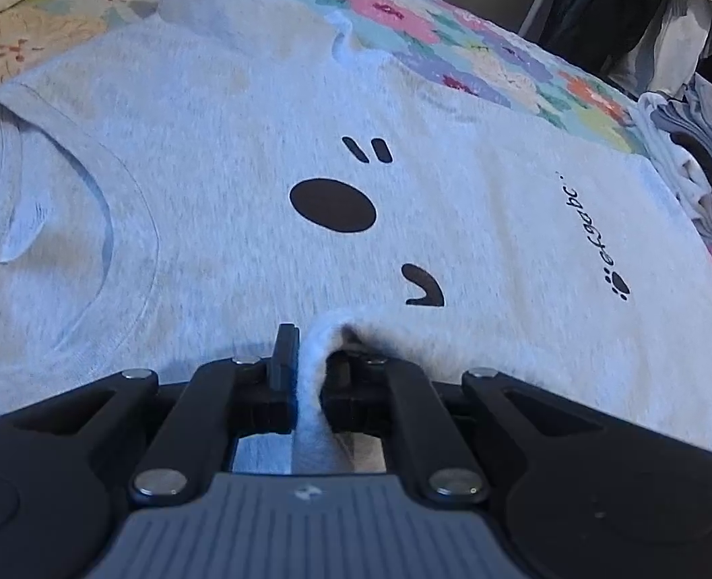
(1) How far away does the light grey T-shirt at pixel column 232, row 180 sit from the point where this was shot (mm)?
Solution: 258 mm
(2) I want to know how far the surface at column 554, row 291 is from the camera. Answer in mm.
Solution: 316 mm
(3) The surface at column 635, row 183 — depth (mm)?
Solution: 544 mm
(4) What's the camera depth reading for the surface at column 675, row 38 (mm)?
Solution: 1119 mm
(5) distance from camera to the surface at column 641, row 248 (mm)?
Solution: 432 mm
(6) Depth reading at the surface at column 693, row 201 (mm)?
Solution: 537 mm
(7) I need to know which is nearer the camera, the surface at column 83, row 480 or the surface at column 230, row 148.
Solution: the surface at column 83, row 480
